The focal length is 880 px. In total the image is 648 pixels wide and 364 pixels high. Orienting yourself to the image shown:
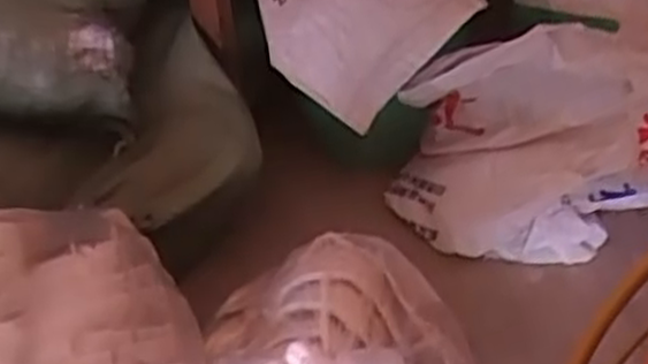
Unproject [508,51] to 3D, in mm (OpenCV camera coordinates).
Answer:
(220, -156, 1049)

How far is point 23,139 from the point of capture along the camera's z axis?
3.576 feet

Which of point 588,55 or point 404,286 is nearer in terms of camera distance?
point 404,286

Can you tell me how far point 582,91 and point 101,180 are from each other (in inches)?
24.32

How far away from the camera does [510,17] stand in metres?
1.27

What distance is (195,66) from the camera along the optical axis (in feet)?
4.00

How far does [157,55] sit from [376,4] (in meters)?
0.30

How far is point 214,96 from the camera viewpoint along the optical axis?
4.002ft

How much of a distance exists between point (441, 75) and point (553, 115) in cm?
15.2

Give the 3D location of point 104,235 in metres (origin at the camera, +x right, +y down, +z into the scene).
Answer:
(-0.218, 0.053, 0.872)

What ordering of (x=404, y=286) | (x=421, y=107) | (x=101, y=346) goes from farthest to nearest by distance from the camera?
(x=421, y=107) → (x=404, y=286) → (x=101, y=346)

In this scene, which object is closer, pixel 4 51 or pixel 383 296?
pixel 383 296

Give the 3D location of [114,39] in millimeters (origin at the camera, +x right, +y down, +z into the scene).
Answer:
(-251, -170, 1051)

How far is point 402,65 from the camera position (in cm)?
116.1

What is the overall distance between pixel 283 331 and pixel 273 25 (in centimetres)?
53.1

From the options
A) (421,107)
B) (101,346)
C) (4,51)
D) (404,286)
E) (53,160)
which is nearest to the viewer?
(101,346)

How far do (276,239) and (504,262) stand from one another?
0.33m

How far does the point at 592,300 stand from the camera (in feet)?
3.78

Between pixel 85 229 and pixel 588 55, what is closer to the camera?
pixel 85 229

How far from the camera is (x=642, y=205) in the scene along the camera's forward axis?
1.25 metres

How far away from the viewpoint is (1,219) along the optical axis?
2.613 feet

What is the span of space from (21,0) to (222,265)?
1.609ft

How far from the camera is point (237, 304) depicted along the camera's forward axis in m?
1.01
